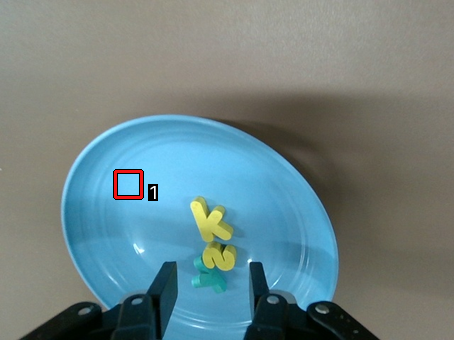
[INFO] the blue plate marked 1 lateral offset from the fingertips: 6.3 cm to the left
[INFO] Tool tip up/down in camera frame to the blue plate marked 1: up
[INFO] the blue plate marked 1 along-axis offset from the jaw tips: 4.1 cm
